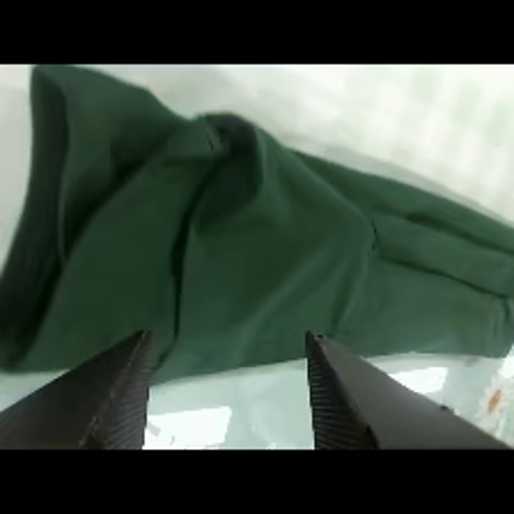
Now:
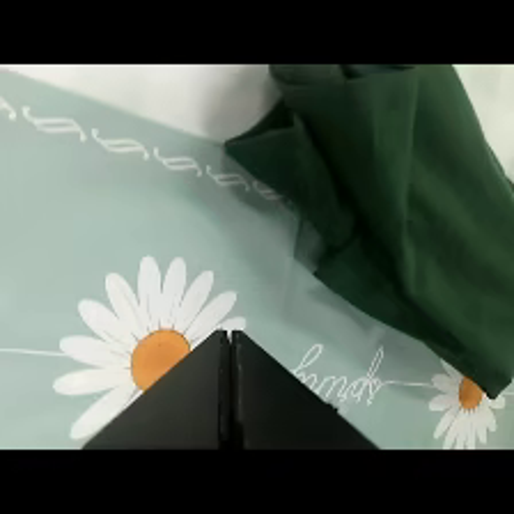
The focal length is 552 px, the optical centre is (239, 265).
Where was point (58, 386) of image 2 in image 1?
out of view
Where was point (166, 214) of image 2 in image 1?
[164, 400]
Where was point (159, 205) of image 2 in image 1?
[158, 395]
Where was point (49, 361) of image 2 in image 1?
out of view
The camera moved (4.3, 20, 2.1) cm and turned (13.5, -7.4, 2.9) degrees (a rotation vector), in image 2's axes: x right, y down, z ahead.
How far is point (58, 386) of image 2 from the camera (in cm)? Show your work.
Match in image 1: out of view, so can't triangulate
Depth by eye ≈ 28.0 cm
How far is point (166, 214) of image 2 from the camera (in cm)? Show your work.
Match in image 1: (164, 400)
Lens distortion: small
With the camera's turn undone = (164, 400) rotated by (-13.5, 7.4, -2.9) degrees = (243, 550)
Parallax in y = 550 − 214 = 336 px
Pixels from centre = 550 − 265 = 285 px
Depth = (focal length × move down − pixels from centre × move ahead) ÷ parallax = (552 × 20 − 285 × 2.1) ÷ 336 = (11040 − 598.5) ÷ 336 = 10441.5 ÷ 336 = 31.1 cm
